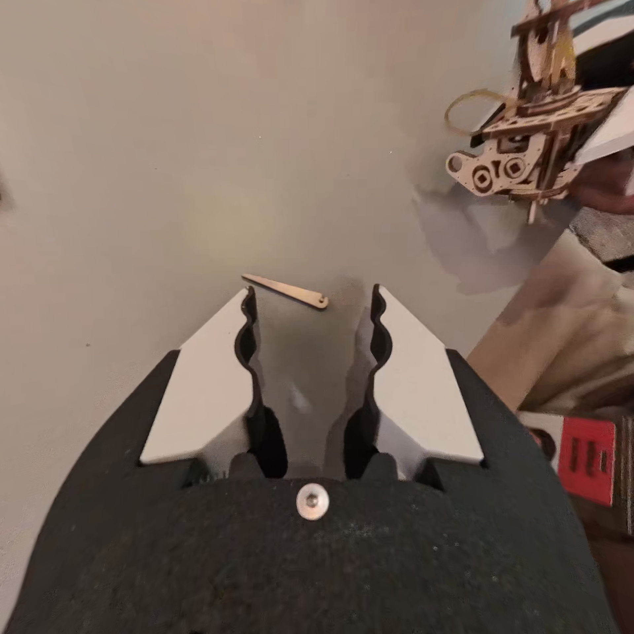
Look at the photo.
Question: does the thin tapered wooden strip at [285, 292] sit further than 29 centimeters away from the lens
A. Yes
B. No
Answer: B.

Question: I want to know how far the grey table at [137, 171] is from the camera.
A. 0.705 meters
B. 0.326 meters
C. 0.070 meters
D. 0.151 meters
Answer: D.

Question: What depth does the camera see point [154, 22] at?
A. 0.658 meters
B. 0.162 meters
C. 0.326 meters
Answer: B.

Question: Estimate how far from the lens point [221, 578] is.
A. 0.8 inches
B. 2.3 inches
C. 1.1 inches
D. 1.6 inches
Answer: D.

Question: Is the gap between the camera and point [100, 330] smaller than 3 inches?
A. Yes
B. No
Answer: B.

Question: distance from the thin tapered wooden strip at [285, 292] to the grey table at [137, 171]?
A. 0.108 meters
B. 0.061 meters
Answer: A.

